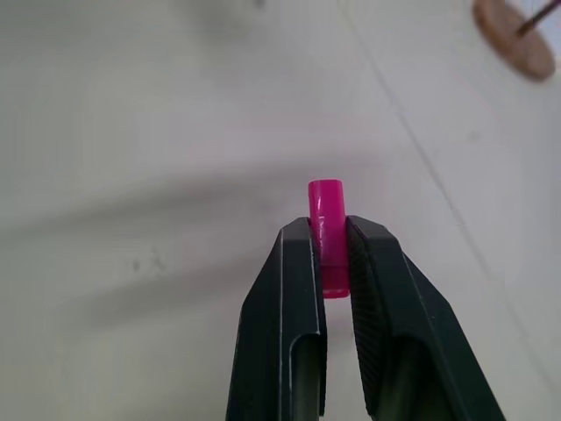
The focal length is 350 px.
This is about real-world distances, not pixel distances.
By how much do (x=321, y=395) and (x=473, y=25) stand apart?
465 mm

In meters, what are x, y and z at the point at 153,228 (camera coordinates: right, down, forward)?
(-0.056, 0.009, 0.159)

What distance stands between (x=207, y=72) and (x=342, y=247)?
0.16m

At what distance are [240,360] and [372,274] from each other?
30 mm

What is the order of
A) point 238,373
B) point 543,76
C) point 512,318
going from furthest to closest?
1. point 543,76
2. point 512,318
3. point 238,373

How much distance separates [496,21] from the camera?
1.298 feet

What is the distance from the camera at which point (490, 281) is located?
0.750 feet

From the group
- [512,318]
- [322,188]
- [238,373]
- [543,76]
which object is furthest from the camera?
[543,76]

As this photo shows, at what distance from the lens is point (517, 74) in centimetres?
39.0

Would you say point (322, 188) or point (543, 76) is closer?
point (322, 188)

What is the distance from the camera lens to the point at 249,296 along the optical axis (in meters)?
0.07

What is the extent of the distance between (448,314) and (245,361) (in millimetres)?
38

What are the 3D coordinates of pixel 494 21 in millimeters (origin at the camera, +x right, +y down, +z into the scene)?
(252, -217, 394)

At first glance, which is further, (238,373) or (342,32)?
(342,32)

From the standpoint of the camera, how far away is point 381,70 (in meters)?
0.28

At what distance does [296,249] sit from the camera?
0.07 meters

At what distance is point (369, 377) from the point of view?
0.07 metres

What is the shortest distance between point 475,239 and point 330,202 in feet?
0.62

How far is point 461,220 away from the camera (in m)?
0.24

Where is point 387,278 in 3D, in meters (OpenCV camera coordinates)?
(0.021, 0.013, 0.067)

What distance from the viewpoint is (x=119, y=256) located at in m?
0.15

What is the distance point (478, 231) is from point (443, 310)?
0.698 feet

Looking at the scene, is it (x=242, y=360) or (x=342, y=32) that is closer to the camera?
(x=242, y=360)
